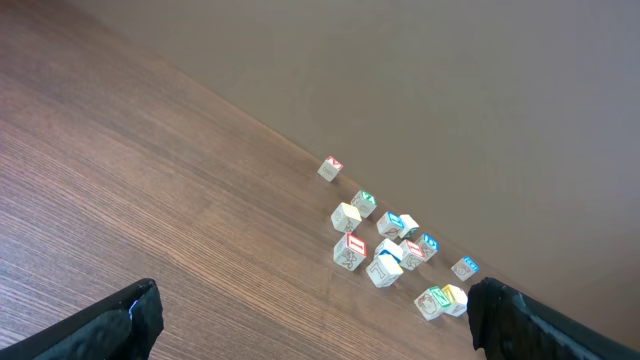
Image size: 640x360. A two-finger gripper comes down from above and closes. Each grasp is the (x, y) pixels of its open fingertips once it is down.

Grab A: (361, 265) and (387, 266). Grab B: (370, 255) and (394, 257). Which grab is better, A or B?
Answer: A

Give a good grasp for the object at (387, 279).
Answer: [[368, 260], [392, 290]]

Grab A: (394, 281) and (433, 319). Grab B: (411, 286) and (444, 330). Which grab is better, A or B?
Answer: B

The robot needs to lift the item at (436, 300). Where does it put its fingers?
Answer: [[414, 297], [444, 319]]

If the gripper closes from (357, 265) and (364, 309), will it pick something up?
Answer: No

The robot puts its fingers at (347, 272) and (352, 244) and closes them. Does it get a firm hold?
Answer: Yes

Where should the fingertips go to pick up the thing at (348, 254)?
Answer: [[325, 241], [366, 268]]

